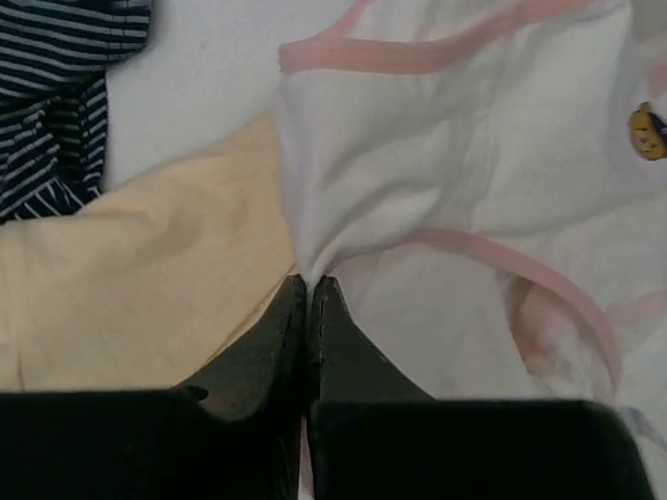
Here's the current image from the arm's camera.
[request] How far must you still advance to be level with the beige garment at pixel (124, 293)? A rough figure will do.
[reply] It's 4 cm.
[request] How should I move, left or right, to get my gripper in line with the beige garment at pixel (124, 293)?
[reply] For the beige garment at pixel (124, 293), it's left.
